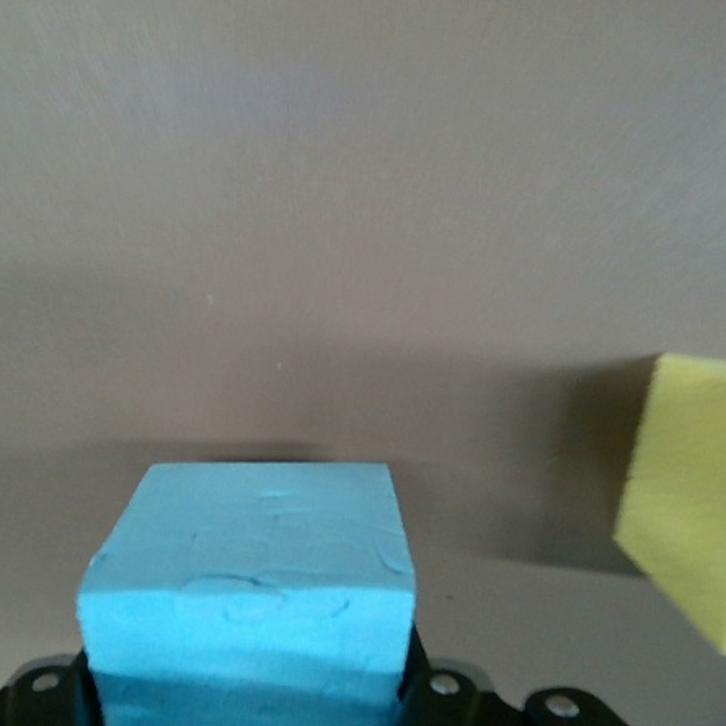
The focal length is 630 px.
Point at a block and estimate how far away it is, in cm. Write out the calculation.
Pixel: (245, 602)
Edge pixels: (80, 623), (411, 623)
Apparent size = 411 - 80 = 331 px
True size: about 6.1 cm
Depth = focal length * true size / apparent size = 630 * 6.1 / 331 = 11.6 cm
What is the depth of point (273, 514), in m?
0.143
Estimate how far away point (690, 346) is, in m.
0.183
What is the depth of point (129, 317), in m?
0.185
